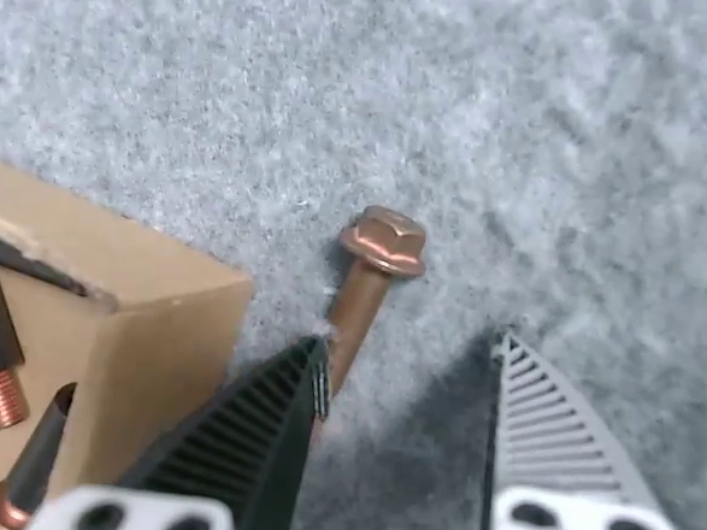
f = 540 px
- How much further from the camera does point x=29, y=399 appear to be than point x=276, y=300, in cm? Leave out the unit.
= 2.6
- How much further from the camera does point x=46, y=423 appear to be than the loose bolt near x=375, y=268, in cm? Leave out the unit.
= 2.7
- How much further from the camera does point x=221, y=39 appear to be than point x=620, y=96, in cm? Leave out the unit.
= 2.5
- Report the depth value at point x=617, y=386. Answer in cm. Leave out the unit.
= 11.6
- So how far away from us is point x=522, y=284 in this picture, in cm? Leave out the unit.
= 12.0
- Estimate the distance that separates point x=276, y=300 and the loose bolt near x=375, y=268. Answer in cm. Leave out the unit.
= 3.3
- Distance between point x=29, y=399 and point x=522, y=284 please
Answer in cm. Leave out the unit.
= 14.7
